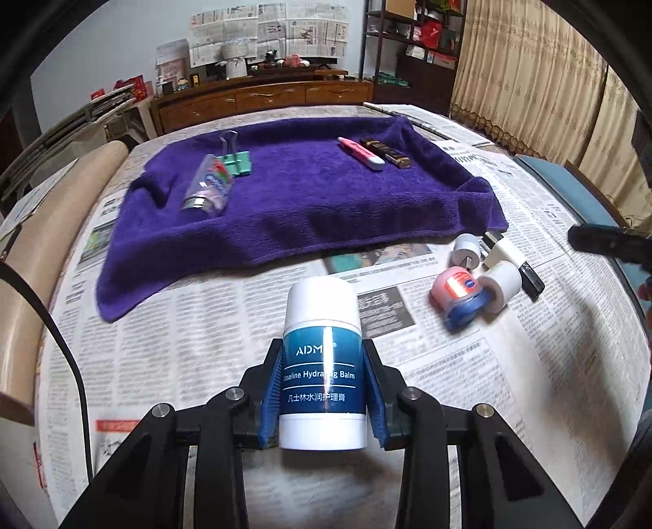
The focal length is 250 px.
Operator: Need to know the nearer one: the white plug at (465, 250) or the pink tube at (361, 158).
Robot: The white plug.
Operator: Is the dark brown case at (387, 153) more distant from the camera than 20 cm? Answer yes or no.
Robot: Yes.
Operator: Along the viewing direction, how far away is the white roll at (499, 285) (cm)?
Robot: About 13.3 cm.
Operator: Range to the purple towel at (310, 204) (cm)?
Robot: About 15.4 cm.
Operator: the depth at the spot at (436, 228) (cm)?
Robot: About 18.3 cm.
Operator: Please report the distance between the lens and the green binder clip at (236, 163). In cm, please.
Robot: About 23.2 cm.
